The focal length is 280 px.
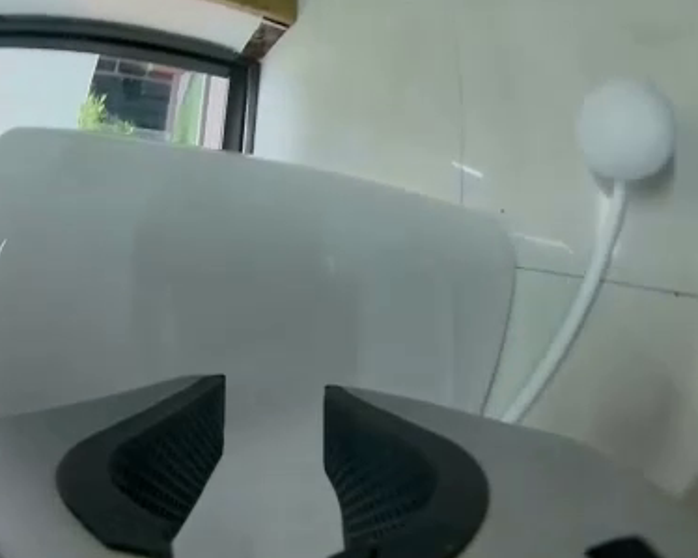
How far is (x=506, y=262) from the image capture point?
0.417 m

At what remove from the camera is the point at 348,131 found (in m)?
0.702

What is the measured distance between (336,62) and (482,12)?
47.3 centimetres

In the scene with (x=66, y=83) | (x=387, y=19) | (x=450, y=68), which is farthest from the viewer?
(x=66, y=83)

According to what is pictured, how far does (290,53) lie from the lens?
0.931m

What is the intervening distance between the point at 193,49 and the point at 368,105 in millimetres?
1068

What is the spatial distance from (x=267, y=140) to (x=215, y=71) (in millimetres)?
524

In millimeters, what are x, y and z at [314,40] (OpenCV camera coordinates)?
(-83, -849, 798)

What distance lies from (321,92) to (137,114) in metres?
0.900

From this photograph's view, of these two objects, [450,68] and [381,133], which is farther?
[381,133]

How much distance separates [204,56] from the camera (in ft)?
3.309

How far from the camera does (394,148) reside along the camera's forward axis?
0.585m

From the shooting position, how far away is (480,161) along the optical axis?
1.460 feet

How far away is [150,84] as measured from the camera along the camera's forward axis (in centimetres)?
90.9

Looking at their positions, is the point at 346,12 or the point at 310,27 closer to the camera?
the point at 346,12

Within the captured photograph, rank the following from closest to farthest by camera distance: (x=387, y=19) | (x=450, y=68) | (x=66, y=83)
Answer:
(x=450, y=68) < (x=387, y=19) < (x=66, y=83)

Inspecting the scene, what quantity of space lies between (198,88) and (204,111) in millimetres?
124

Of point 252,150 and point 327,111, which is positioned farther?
point 252,150

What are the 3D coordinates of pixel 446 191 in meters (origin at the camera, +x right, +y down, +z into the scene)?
(0.181, -0.154, 0.499)

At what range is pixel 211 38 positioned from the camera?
0.941m

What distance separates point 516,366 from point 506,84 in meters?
0.440

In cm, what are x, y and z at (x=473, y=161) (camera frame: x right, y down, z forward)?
(21.9, -19.3, 45.5)

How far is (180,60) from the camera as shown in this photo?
950 millimetres
